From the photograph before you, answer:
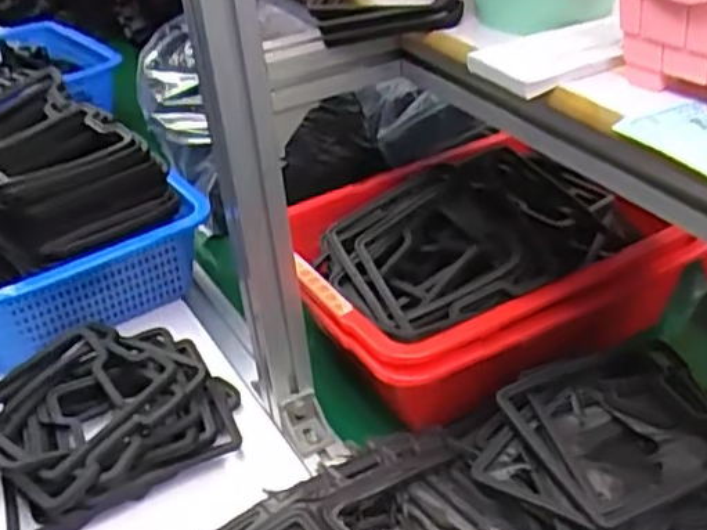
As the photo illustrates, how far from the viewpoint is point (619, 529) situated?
1.824 ft

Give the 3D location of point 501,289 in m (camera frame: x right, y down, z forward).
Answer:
(0.132, 0.022, 0.716)

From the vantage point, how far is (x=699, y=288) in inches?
38.05

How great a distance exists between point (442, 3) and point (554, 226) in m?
0.246

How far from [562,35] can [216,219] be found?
0.645 metres

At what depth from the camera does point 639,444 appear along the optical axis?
2.165ft

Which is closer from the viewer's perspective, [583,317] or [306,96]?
[306,96]

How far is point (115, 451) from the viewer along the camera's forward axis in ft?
2.337

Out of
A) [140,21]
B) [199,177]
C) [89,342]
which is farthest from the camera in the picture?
[140,21]

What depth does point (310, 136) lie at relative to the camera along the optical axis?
1135 millimetres

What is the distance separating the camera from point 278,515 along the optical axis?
61.4 centimetres

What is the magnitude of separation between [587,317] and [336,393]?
0.328 meters

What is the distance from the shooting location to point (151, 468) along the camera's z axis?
2.328 feet

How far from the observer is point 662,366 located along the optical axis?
27.13 inches

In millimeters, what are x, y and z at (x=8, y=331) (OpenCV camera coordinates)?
(-351, 68, 863)

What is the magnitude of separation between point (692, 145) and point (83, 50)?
1.238 m

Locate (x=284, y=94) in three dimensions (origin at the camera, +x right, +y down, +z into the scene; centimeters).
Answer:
(-5.1, -12.7, 61.0)

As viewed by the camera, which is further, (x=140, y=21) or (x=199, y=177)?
(x=140, y=21)

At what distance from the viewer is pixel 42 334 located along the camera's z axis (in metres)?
0.896

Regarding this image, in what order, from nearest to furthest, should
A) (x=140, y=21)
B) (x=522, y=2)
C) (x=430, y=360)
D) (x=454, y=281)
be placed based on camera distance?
(x=522, y=2) → (x=430, y=360) → (x=454, y=281) → (x=140, y=21)

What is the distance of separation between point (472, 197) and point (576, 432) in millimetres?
240

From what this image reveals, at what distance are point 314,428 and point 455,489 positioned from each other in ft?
0.574

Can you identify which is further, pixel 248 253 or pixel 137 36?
pixel 137 36
